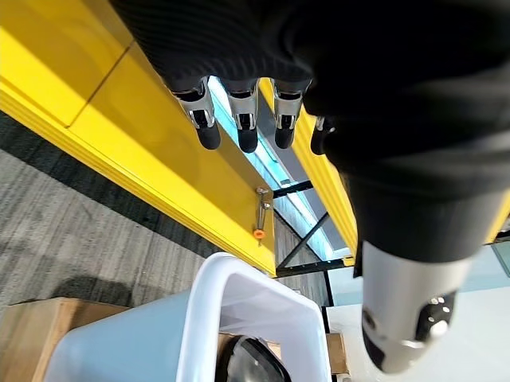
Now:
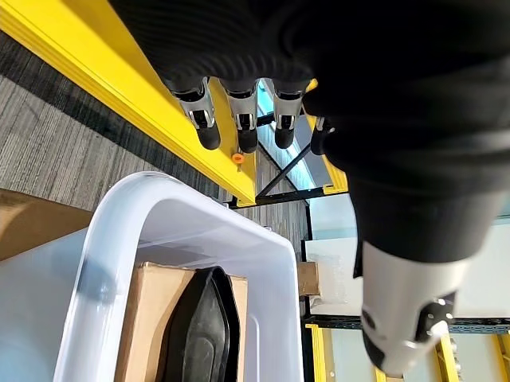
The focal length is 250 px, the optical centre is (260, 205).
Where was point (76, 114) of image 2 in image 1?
[121, 209]
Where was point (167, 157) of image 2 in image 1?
[193, 238]
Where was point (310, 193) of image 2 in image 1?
[330, 265]
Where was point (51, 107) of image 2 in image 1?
[102, 206]
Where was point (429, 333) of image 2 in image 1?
on the gripper
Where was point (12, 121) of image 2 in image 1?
[70, 223]
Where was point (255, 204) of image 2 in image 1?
[275, 276]
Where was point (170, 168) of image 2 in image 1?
[195, 246]
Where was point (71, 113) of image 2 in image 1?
[118, 209]
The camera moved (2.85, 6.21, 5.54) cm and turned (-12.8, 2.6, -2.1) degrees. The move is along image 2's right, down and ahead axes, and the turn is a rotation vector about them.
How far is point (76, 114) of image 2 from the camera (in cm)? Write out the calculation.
In image 1: (121, 209)
Lens distortion: small
Corrected for the turn = (121, 209) rotated by (12.8, -2.6, 2.1) degrees = (103, 146)
Shift in y = 146 - 114 = 32 px
Pixels from centre = 146 - 205 = -59 px
Depth = (focal length * move down - pixels from centre * move ahead) / shift = (250 * 6.21 - (-59) * 5.54) / 32 = (1552.5 - (-326.86)) / 32 = 1879.36 / 32 = 58.7 cm
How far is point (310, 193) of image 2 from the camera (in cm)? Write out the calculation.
In image 1: (330, 265)
Lens distortion: small
Corrected for the turn = (330, 265) rotated by (12.8, -2.6, 2.1) degrees = (315, 210)
Shift in y = 210 - 193 = 17 px
Pixels from centre = 210 - 205 = 5 px
Depth = (focal length * move down - pixels from centre * move ahead) / shift = (250 * 6.21 - 5 * 5.54) / 17 = (1552.5 - 27.7) / 17 = 1524.8 / 17 = 89.7 cm
